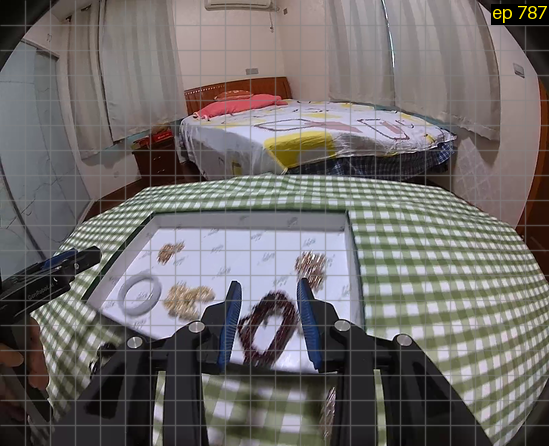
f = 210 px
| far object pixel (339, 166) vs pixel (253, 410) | pixel (339, 166) |
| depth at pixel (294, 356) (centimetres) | 16.4 |
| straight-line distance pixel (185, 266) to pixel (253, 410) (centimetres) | 20.5 |
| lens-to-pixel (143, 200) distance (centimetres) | 48.4 |
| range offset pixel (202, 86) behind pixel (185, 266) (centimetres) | 165.9 |
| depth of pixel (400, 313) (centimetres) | 17.8 |
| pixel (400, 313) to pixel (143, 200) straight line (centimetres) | 58.6 |
